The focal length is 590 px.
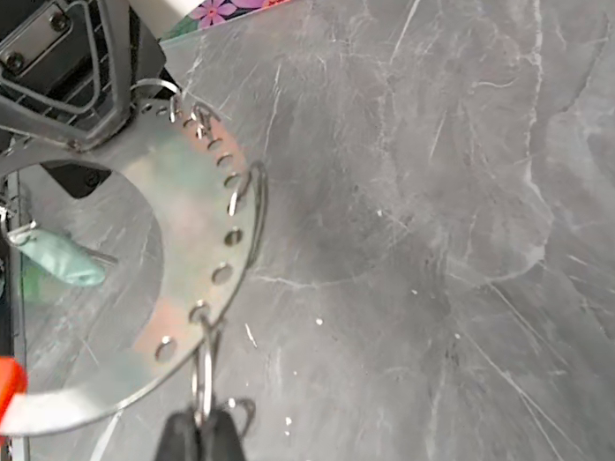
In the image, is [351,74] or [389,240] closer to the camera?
[389,240]

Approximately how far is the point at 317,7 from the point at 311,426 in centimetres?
44.3

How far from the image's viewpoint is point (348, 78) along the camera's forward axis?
61.3cm

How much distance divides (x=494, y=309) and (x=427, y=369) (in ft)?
0.215

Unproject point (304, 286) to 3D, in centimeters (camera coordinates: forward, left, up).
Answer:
(48.6, 0.5, -3.6)

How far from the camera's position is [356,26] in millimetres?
658

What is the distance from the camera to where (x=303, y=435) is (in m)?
0.427

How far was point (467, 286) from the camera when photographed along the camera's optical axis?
481 millimetres

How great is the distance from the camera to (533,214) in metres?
0.513

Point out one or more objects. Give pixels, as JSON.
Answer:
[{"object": "keyring", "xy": [194, 233]}, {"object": "small split ring", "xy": [201, 382]}, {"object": "mint-tagged key", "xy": [62, 259]}]

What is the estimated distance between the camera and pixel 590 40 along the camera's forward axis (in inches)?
24.38

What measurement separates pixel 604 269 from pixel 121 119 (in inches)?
15.20

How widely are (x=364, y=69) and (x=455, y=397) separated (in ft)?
1.023

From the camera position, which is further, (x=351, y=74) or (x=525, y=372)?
(x=351, y=74)

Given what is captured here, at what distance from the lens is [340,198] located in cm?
52.9

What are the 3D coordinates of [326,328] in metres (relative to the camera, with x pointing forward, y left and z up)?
(0.466, -0.010, -0.062)

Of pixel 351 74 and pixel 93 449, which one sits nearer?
pixel 93 449

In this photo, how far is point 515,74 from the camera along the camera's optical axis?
0.598 m
